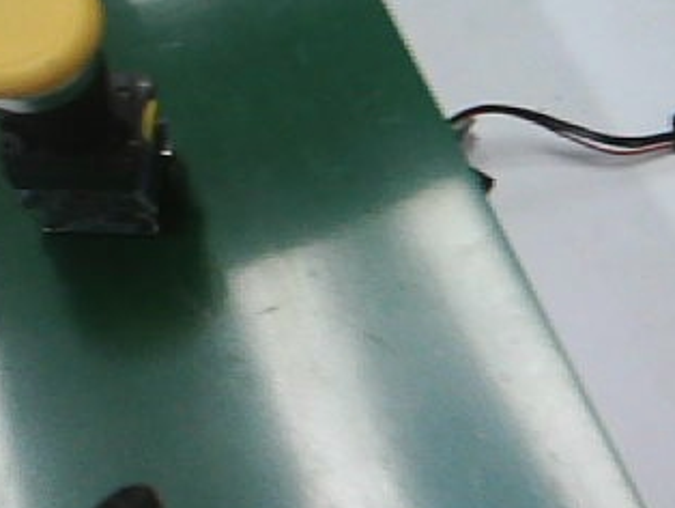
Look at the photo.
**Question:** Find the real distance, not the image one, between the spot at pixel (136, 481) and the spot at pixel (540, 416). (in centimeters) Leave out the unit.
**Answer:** 10.1

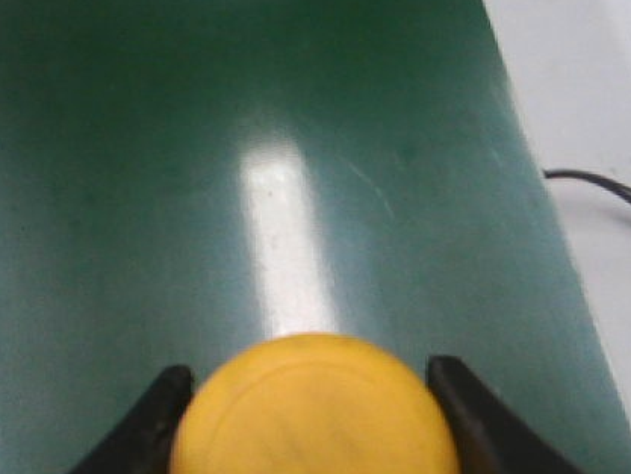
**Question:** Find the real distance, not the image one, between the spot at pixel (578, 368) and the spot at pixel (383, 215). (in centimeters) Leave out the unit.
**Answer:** 6.0

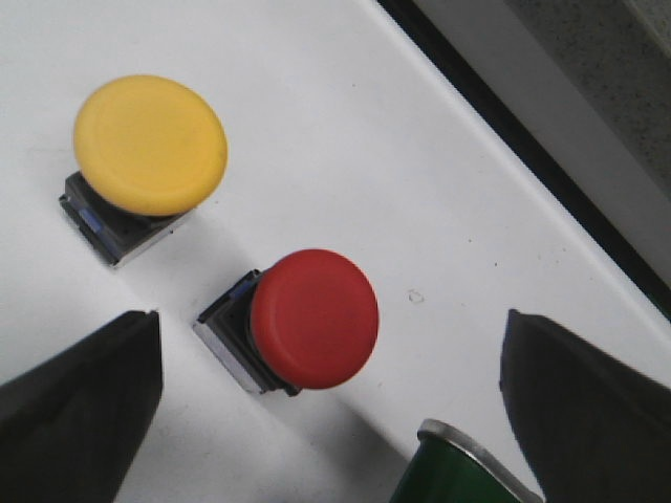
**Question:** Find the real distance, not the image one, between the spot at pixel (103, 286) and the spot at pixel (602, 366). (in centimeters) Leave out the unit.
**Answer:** 16.7

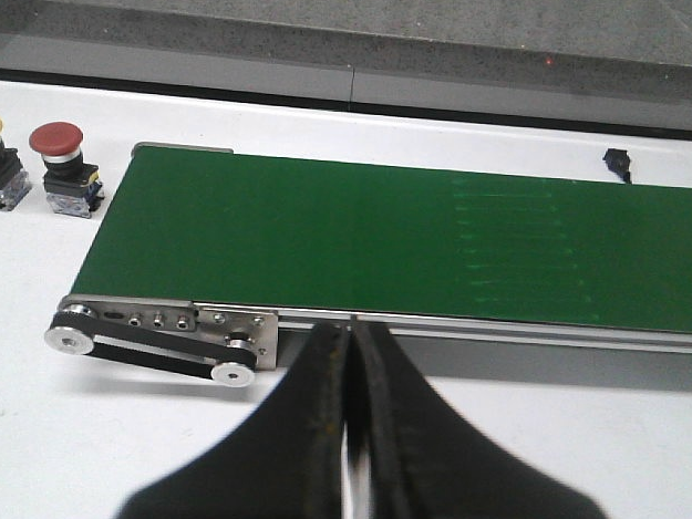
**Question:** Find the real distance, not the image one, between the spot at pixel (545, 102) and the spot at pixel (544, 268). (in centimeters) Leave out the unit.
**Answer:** 29.3

